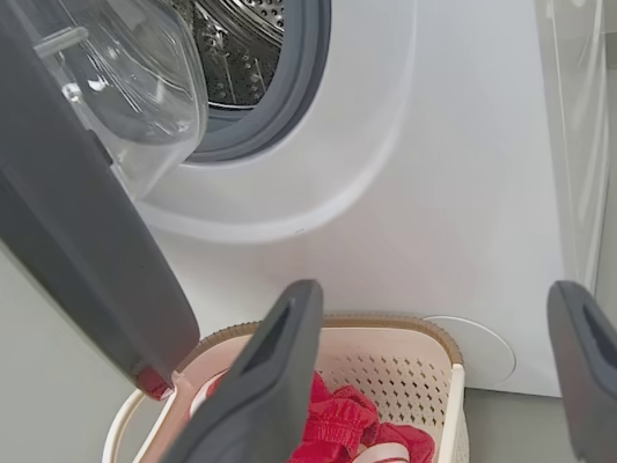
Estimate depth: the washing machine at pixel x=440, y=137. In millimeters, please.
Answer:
355 mm
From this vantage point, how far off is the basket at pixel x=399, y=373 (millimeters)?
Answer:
502 mm
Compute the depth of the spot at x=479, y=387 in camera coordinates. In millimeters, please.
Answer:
516 mm
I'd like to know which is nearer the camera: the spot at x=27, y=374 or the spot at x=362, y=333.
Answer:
the spot at x=362, y=333
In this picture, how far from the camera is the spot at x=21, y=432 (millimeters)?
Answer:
769 mm
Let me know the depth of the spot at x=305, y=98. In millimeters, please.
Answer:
410 mm
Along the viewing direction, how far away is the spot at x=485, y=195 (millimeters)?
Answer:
369 mm
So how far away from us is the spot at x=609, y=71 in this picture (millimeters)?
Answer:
939 mm
